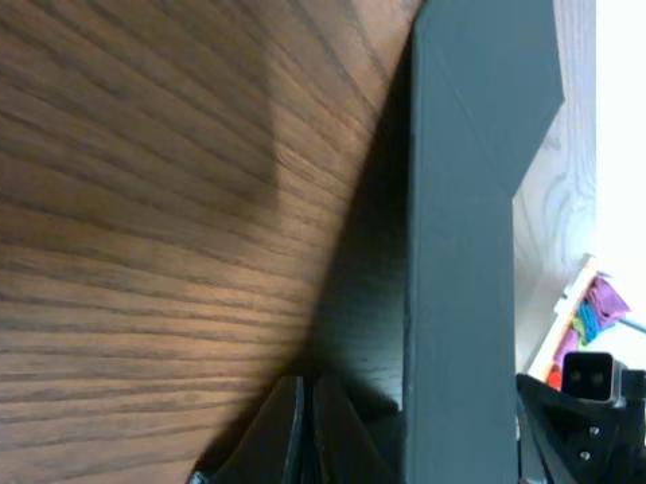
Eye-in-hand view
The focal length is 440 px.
depth offset the point at x=567, y=343 relative to the point at x=221, y=413	1.210 metres.
the point at x=440, y=422 distance to camera	0.141 metres.
the point at x=128, y=46 to the point at x=543, y=278 straight line	0.625 metres.
the point at x=128, y=46 camera distance	0.080 metres.
farther item, the point at x=248, y=292 vs the point at x=529, y=203	The point at x=529, y=203.
d(the point at x=221, y=413, the point at x=248, y=292)	0.048 metres.
depth to the point at x=543, y=278	0.601 metres.
the point at x=529, y=203 to the point at x=567, y=343 straight line	1.196 metres.
